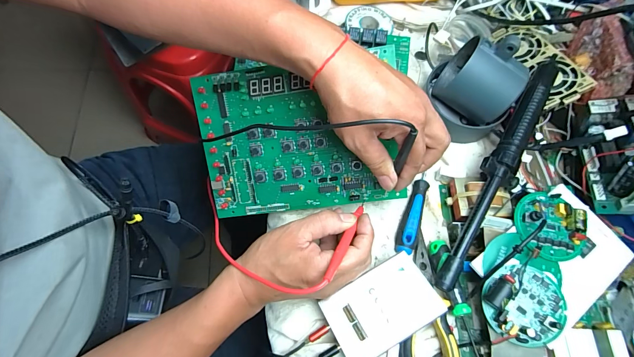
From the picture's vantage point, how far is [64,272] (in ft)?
0.916

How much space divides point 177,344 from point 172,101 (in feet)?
3.099

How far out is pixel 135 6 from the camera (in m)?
0.248

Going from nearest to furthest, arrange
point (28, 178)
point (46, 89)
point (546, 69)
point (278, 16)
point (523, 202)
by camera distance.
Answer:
point (278, 16) < point (28, 178) < point (523, 202) < point (546, 69) < point (46, 89)

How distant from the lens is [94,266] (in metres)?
0.326

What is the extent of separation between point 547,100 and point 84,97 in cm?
141.8

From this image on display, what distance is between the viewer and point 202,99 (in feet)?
1.137

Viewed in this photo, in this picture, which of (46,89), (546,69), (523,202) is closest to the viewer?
(523,202)

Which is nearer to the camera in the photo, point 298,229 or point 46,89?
point 298,229

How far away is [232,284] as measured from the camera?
298mm

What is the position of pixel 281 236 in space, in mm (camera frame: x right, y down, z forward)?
(-34, 54, 299)

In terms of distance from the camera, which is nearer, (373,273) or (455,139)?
(373,273)

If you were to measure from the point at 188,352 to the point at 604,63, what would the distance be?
551mm

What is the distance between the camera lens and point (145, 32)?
10.65 inches

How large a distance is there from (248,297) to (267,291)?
0.063 feet

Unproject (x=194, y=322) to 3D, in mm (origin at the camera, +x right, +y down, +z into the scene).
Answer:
(-111, 130, 286)

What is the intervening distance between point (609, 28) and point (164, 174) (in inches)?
25.27

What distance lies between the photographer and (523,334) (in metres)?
0.293

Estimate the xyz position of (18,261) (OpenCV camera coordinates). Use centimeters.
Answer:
(-24.5, 6.8, 26.1)

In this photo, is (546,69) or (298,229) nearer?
(298,229)

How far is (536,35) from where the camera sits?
42.8 cm

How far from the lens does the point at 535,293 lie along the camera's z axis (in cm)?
30.3

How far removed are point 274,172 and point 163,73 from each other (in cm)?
53.9
